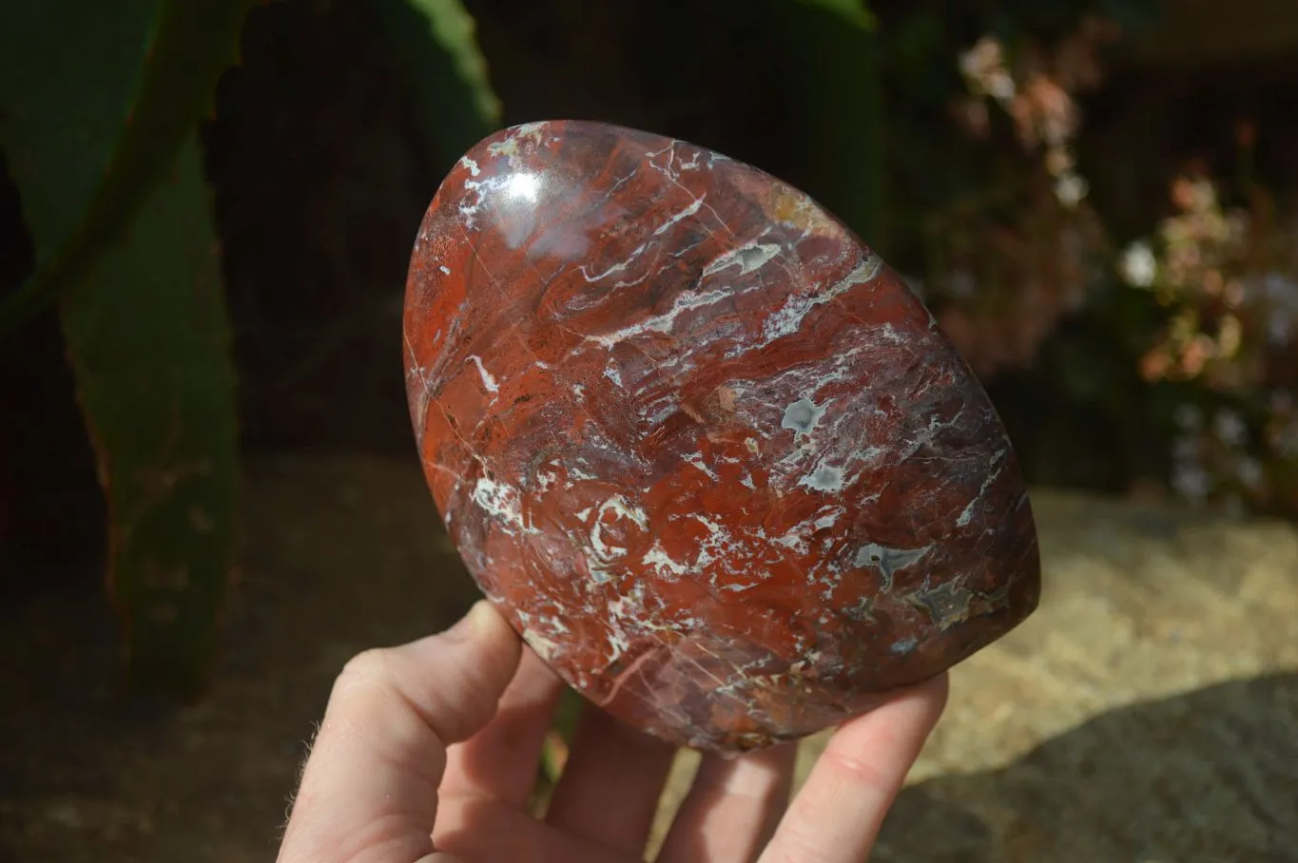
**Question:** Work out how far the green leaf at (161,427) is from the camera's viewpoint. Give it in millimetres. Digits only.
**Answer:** 651

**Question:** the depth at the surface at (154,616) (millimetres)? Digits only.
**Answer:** 670

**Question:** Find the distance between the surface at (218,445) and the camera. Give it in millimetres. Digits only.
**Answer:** 665

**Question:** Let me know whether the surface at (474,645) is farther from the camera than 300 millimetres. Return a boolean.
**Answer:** True

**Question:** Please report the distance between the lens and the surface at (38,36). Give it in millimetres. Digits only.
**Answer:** 602

